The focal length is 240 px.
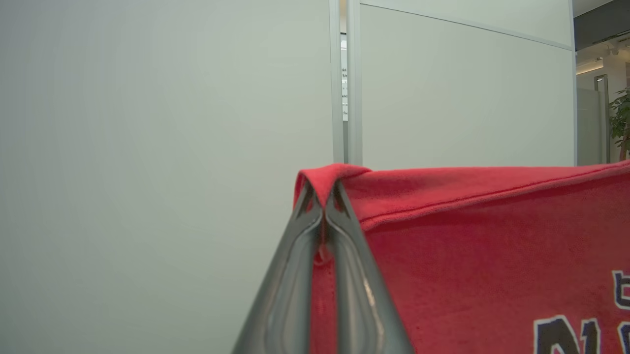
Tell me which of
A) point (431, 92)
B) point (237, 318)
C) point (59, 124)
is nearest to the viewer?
point (59, 124)

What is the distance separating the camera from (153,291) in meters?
0.528

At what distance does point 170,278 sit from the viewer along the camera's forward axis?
21.10 inches

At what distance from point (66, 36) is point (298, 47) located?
19.27 inches

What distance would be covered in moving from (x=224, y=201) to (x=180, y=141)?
0.548 feet

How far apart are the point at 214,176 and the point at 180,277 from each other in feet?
0.819

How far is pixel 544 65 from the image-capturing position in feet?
2.762

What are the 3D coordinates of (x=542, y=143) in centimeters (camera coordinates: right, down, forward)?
(82.5, -8.4, 84.3)

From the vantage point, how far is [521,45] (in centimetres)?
80.9

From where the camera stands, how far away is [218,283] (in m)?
0.564

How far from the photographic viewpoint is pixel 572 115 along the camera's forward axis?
0.887 metres

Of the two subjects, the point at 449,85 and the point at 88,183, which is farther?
the point at 449,85

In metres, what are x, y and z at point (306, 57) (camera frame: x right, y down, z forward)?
(-0.024, -0.273, 0.596)

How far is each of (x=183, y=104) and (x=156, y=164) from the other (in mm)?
146

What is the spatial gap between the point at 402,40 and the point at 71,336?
1099 mm

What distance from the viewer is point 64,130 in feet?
1.530

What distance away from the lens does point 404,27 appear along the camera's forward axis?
67.2 cm

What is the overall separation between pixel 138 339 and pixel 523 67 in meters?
1.394

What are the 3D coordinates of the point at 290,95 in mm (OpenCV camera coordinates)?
(-63, -176, 589)

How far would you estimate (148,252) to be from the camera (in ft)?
1.712

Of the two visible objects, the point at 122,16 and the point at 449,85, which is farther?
the point at 449,85

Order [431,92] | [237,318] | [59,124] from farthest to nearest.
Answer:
[431,92] > [237,318] > [59,124]

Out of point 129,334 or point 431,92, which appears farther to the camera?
point 431,92
